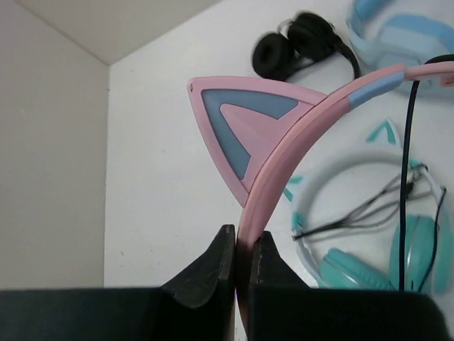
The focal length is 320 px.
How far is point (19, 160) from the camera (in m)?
0.500
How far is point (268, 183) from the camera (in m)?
0.121
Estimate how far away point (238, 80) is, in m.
0.119
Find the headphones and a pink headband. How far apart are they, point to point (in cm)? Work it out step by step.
Headphones: at (279, 56), depth ≈ 46.9 cm
Pink headband: at (275, 144), depth ≈ 12.2 cm
Offset in the image plane ≈ 19.0 cm
Depth offset = 46.9 − 12.2 = 34.7 cm
Distance = √(offset in the image plane² + depth offset²) = √(19.0² + 34.7²) = 39.6 cm
